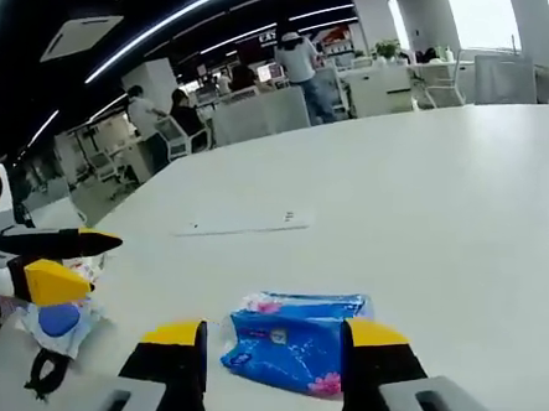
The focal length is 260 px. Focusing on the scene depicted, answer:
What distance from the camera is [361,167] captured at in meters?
0.528

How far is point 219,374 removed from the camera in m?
0.221

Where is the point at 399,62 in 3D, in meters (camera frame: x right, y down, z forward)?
(1.525, -1.725, 2.563)

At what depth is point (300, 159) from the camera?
678 mm

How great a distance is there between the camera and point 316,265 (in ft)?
1.072

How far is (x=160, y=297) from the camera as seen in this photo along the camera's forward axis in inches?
13.85

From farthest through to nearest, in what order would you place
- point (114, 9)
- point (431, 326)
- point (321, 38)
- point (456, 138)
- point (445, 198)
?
point (321, 38)
point (114, 9)
point (456, 138)
point (445, 198)
point (431, 326)

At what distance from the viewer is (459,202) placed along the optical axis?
0.331 metres

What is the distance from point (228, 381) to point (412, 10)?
6.348 m

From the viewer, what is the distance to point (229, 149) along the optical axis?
1021mm

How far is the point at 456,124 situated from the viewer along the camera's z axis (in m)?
0.590

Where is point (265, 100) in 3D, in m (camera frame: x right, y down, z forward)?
(-0.036, -0.457, 1.079)

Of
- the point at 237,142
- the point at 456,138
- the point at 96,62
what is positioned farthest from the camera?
the point at 96,62

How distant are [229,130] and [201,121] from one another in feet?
7.077

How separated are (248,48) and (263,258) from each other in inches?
130.91

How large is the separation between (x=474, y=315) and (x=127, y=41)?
205.11 inches

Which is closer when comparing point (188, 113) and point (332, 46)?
point (188, 113)

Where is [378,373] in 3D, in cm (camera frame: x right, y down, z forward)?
(3.3, 5.2, 6.5)

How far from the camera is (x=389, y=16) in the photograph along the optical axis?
4.023 m

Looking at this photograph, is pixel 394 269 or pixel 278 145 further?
pixel 278 145

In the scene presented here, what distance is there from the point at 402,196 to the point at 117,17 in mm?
3744

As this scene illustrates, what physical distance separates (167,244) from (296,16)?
6200mm

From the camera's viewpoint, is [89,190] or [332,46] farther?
[332,46]
